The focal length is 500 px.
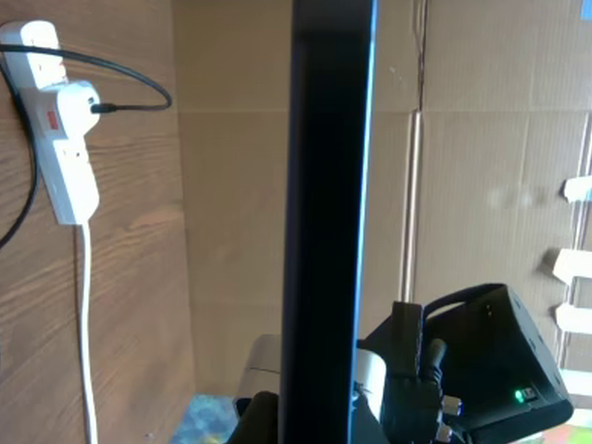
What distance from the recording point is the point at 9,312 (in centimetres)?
46.0

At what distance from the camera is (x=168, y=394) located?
2.929 ft

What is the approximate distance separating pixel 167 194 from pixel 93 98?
38.8cm

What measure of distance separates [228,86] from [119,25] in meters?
0.263

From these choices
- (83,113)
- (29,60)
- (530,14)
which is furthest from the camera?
(530,14)

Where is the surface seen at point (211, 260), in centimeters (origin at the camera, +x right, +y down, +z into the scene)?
(-17.2, 7.8, 100.5)

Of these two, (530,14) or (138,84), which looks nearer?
(138,84)

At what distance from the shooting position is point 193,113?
942mm

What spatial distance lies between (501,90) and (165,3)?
603 mm

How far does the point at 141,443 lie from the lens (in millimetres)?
765

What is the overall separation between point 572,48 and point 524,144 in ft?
0.567

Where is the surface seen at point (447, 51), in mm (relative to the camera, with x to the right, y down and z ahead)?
(263, -295, 872)

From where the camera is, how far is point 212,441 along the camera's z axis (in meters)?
1.100

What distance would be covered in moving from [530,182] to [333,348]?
94.8 centimetres

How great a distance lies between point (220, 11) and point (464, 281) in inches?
26.64

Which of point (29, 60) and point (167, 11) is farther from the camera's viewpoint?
point (167, 11)

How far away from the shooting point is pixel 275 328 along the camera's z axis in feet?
3.346

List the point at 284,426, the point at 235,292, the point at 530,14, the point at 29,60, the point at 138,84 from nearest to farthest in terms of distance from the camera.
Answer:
the point at 284,426
the point at 29,60
the point at 138,84
the point at 530,14
the point at 235,292

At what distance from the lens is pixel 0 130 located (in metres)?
0.448

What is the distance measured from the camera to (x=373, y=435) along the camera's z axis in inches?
2.83

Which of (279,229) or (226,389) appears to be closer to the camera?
(279,229)

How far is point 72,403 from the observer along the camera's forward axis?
566 mm

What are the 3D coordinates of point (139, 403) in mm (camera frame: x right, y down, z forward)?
(-246, 286, 765)
